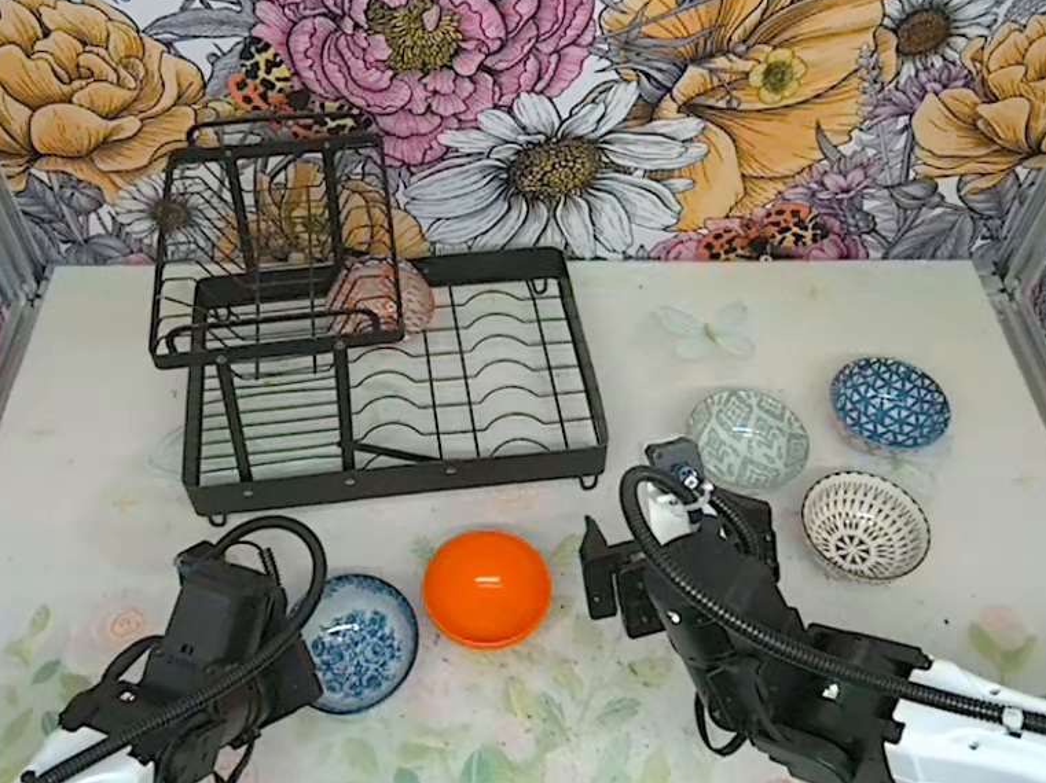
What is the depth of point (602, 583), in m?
0.738
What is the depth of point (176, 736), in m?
0.614
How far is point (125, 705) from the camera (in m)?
0.626
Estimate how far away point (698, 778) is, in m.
0.865
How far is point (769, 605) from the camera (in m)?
0.596
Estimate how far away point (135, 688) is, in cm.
64.5
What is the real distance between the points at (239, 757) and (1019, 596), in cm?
70.8
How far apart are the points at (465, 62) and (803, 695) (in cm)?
71.3
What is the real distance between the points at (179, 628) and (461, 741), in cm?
30.6
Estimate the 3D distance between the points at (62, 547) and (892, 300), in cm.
95.2
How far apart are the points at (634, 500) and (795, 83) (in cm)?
68.0
